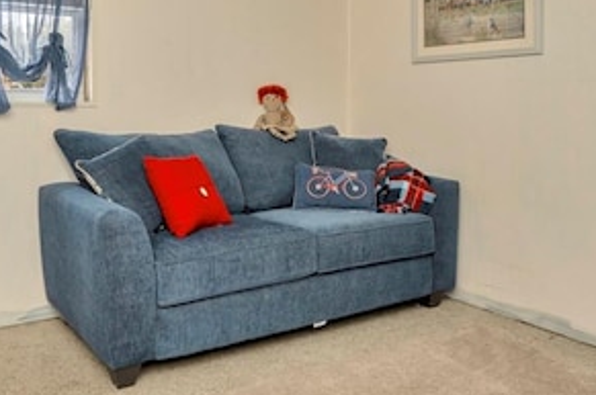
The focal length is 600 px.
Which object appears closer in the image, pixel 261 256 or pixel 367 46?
pixel 261 256

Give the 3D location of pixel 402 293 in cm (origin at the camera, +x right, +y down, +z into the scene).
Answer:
(51, 48, 328)

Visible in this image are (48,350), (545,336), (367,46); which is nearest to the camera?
(48,350)

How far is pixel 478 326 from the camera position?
10.6 ft

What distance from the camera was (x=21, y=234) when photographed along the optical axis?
115 inches

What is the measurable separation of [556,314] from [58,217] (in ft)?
8.02

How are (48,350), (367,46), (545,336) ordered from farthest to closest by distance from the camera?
(367,46) > (545,336) > (48,350)

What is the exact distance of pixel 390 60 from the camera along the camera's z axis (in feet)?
12.9

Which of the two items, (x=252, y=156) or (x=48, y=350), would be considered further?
(x=252, y=156)

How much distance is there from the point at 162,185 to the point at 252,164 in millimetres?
785

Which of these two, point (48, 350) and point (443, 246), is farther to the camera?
point (443, 246)

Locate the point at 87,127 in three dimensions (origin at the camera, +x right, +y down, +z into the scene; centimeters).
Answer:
(-113, -37, 309)

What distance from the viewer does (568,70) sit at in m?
3.06

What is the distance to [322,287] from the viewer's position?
9.66ft

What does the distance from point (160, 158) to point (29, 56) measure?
841mm

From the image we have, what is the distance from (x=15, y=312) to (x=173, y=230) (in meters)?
0.98

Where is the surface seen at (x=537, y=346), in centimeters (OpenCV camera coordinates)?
(107, 66, 302)

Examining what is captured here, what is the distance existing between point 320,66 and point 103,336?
7.94 feet

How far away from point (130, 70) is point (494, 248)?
2.20m

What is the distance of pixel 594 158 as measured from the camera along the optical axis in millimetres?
3012

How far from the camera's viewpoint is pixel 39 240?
9.73ft

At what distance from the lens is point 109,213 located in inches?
90.3

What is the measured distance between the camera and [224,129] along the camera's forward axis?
3.47 m
